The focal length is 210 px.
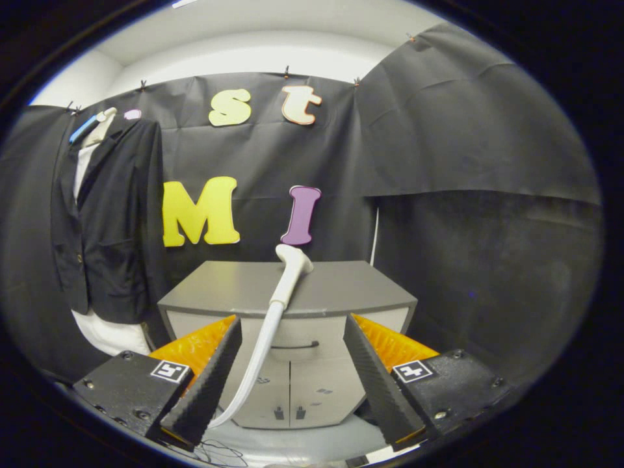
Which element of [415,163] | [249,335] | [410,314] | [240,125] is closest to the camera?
[249,335]

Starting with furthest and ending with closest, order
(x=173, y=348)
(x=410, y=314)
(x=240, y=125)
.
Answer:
(x=240, y=125)
(x=410, y=314)
(x=173, y=348)

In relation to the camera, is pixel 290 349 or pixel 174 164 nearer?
pixel 290 349

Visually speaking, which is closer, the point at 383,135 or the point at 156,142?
the point at 156,142

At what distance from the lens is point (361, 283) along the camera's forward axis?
1.538ft

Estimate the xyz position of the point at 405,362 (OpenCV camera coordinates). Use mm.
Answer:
(50, 75, 79)

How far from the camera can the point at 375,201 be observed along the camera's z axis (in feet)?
2.97

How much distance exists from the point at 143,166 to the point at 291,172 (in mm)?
601

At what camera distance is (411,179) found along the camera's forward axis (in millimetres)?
565

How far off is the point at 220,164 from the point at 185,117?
360 mm

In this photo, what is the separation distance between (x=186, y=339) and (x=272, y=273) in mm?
438

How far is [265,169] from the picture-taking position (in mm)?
821

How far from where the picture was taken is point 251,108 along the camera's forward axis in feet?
2.47

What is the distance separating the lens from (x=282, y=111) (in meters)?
0.78

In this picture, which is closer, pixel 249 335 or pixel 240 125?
pixel 249 335

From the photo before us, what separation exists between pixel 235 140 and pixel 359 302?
2.757 feet

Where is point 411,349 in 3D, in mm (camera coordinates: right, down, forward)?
(58, 74, 91)

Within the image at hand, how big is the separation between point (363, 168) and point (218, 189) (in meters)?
0.62

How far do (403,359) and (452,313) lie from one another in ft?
1.79

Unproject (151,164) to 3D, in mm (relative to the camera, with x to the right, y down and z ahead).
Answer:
(-392, -201, 374)

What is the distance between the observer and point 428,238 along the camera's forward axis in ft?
1.93

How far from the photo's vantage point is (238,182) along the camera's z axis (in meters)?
0.80

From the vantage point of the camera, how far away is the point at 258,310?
335 millimetres
